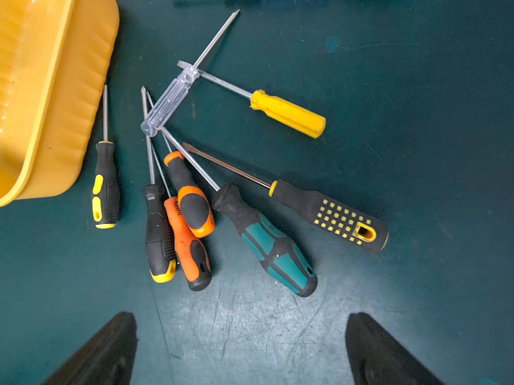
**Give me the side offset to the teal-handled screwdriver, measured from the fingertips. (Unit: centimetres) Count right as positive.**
3

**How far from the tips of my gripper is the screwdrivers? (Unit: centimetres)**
14

